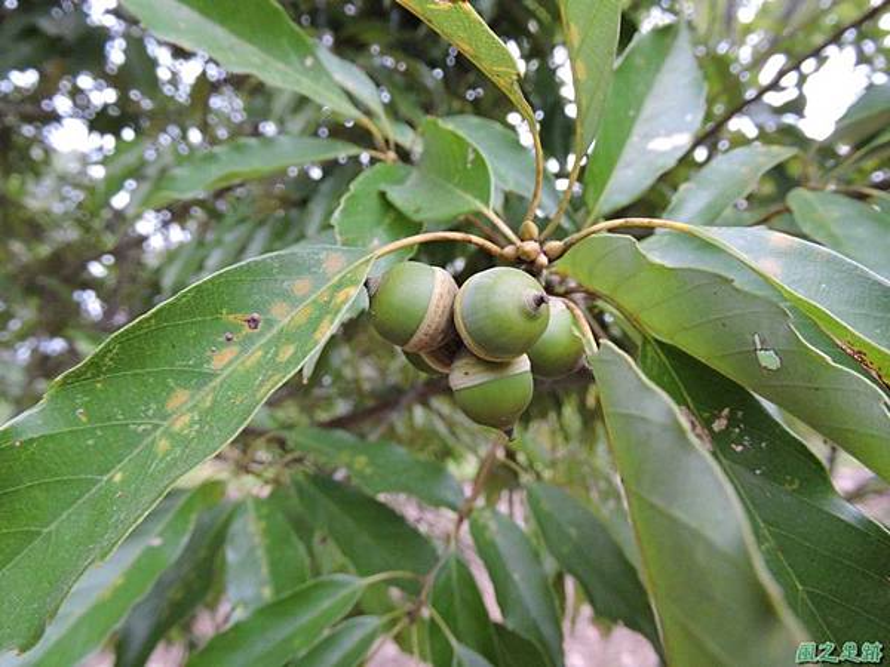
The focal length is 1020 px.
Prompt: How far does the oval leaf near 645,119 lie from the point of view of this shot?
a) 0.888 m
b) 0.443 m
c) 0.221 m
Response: c) 0.221 m

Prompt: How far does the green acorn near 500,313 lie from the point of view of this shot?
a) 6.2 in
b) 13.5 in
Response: a) 6.2 in

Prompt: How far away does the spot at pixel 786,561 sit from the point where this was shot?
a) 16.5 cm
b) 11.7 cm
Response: a) 16.5 cm

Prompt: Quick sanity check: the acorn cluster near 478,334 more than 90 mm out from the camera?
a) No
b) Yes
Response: b) Yes

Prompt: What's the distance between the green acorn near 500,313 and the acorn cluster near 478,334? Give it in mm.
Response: 6 mm

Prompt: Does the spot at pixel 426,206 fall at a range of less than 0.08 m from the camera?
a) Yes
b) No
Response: b) No

